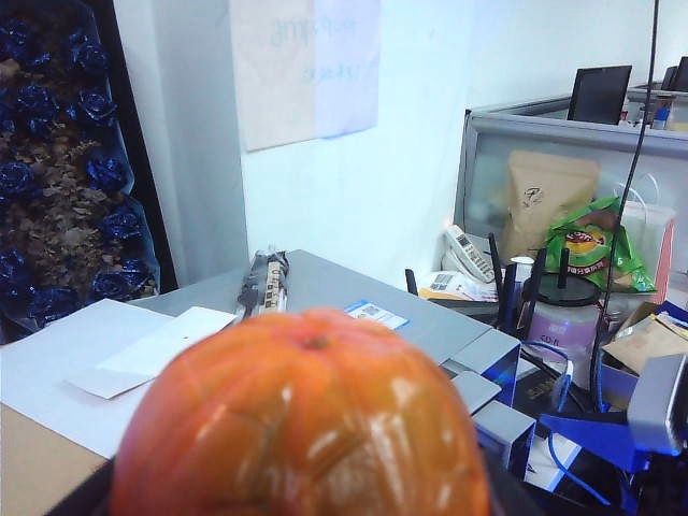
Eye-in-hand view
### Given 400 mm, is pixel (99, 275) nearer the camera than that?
no

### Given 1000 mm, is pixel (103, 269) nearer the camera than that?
yes

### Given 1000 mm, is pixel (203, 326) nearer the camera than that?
yes

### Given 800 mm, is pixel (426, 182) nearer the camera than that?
no

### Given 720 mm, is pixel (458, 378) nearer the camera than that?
yes

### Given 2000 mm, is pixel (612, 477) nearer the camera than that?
yes

